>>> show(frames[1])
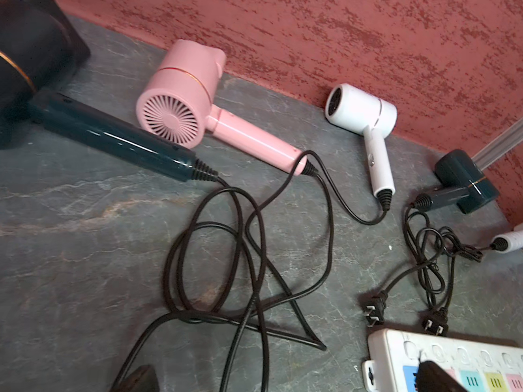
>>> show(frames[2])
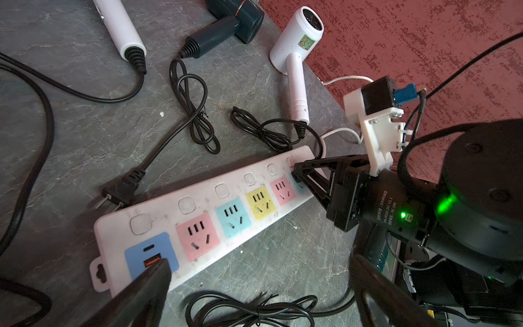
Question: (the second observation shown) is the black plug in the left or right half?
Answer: left

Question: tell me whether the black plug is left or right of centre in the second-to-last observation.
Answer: right

